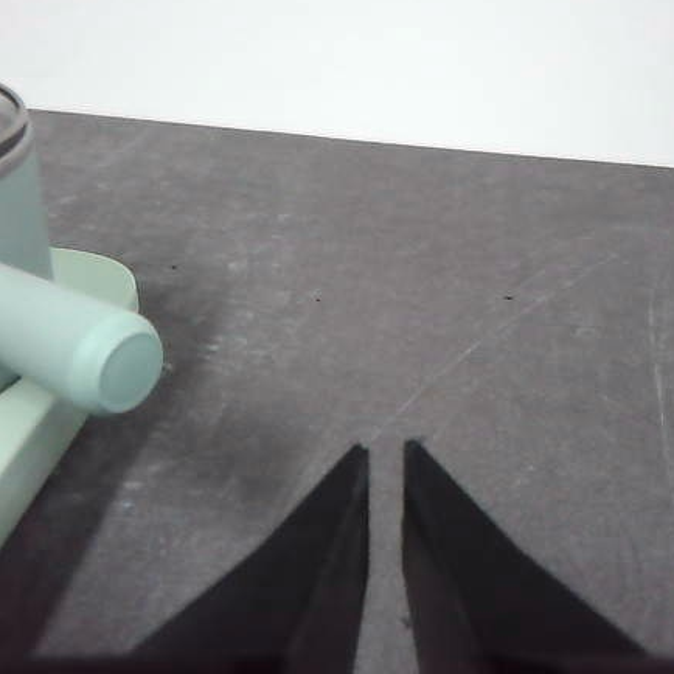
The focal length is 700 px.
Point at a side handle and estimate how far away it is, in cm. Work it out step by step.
Pixel: (31, 333)
Edges: (11, 369), (55, 282)
Apparent size = √((55 − 11)² + (369 − 282)²) = 97 px
True size ≈ 2.9 cm
Distance from the camera = focal length × true size ÷ apparent size = 700 × 2.9 ÷ 97 = 20.9 cm
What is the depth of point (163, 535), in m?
0.286
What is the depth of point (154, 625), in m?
0.252
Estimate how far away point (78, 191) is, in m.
0.561
